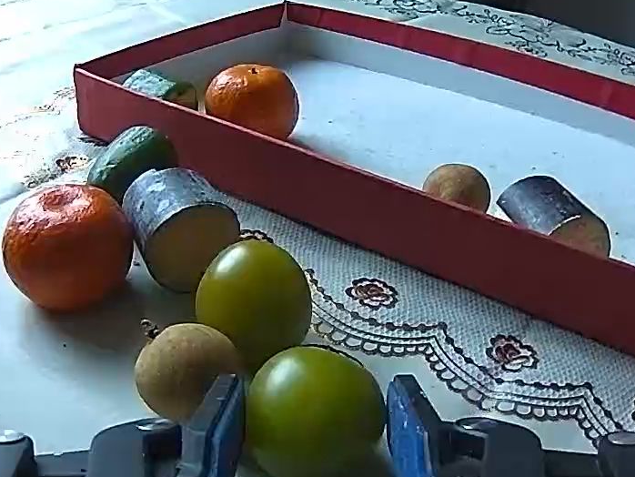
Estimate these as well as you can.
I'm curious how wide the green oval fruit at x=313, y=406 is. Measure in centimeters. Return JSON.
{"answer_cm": 3.0}
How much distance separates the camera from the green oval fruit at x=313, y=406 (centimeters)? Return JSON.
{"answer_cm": 13.3}
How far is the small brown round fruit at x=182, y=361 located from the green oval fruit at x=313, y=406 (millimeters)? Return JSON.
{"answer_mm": 39}
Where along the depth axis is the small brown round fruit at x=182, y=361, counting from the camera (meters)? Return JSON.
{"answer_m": 0.156}
